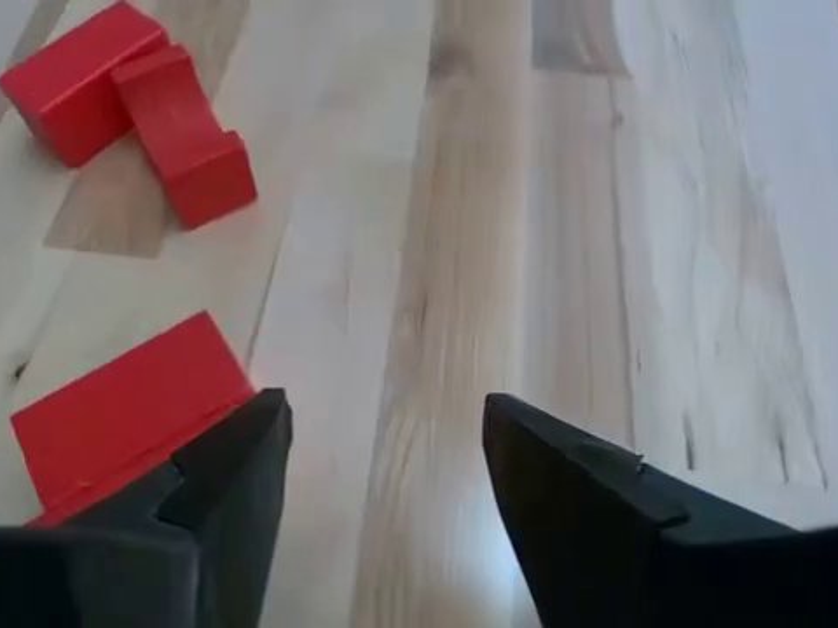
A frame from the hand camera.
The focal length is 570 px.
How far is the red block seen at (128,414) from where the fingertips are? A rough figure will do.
8 cm
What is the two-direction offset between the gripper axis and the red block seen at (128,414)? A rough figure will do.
left: 7 cm, down: 2 cm
